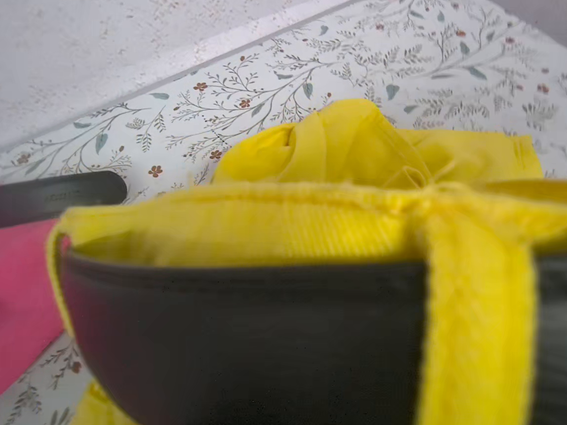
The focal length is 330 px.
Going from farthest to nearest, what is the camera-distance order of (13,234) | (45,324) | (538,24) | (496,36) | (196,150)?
(538,24)
(496,36)
(196,150)
(13,234)
(45,324)

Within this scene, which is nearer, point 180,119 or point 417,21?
point 180,119

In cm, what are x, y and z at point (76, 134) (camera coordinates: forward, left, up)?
(47.0, 26.5, 9.5)

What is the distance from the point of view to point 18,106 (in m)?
0.473

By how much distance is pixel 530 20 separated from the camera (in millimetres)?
532

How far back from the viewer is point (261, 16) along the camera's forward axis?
54.3 centimetres

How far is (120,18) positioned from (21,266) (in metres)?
0.316

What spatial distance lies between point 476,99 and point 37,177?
55.8cm

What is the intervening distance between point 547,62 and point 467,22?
0.131 meters

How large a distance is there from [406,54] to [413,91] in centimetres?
7.5

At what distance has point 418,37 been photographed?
1.588ft

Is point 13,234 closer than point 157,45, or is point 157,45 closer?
point 13,234

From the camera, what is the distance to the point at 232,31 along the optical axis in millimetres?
535

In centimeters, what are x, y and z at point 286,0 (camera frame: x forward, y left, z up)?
(54.5, -0.8, 32.1)

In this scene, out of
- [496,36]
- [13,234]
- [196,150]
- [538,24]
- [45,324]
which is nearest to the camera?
[45,324]

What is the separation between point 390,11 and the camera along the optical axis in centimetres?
52.3

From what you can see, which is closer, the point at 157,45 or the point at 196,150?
the point at 196,150

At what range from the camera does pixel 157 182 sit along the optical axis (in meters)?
0.412

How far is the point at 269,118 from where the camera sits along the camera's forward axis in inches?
17.36

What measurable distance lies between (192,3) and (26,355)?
43.6 centimetres

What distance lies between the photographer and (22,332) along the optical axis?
29.0 cm

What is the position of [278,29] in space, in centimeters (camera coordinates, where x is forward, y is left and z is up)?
(54.1, 0.4, 27.5)

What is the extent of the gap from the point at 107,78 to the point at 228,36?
0.182 metres
